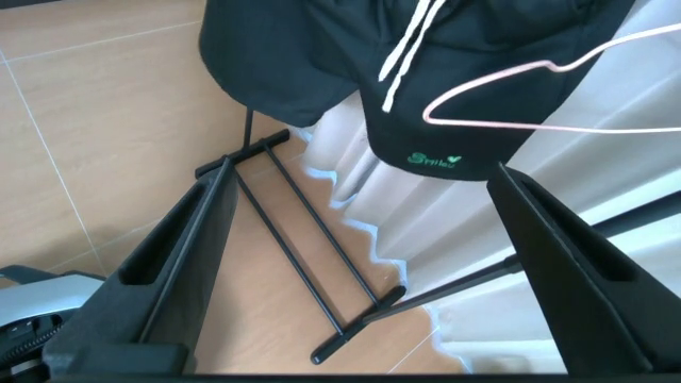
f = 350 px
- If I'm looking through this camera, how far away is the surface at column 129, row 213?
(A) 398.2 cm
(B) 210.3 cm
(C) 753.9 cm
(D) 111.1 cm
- D
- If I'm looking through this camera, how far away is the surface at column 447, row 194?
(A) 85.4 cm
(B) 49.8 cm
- A
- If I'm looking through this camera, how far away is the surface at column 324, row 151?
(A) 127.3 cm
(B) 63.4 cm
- A
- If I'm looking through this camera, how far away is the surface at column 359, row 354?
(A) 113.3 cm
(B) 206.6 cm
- A
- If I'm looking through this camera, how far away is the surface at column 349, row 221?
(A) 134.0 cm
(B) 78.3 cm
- A
